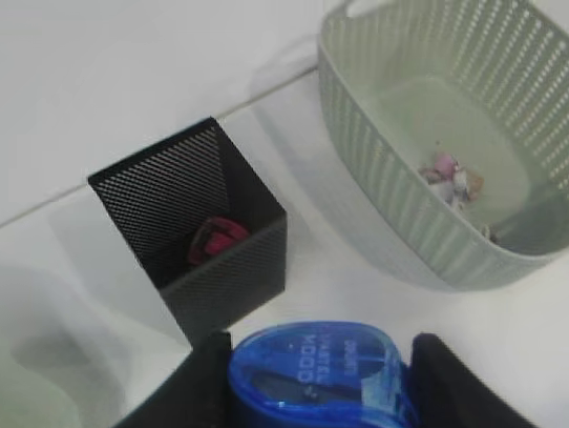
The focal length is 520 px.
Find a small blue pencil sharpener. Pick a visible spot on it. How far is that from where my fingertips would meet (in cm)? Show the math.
Where the fingertips would meet: pixel (321, 371), depth ~ 12.0 cm
Small blue pencil sharpener: pixel (323, 418), depth ~ 8.9 cm
Forward = object depth - fingertip depth = 8.9 - 12.0 = -3.1 cm
Right of the fingertips ~ 0.0 cm
Down from the fingertips ~ -0.1 cm
Distance = sqrt(forward**2 + right**2 + down**2) = sqrt((-3.1)**2 + 0.0**2 + (-0.1)**2) = 3.1 cm
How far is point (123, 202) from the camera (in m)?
0.278
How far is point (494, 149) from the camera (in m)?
0.413
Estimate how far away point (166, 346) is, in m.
0.326
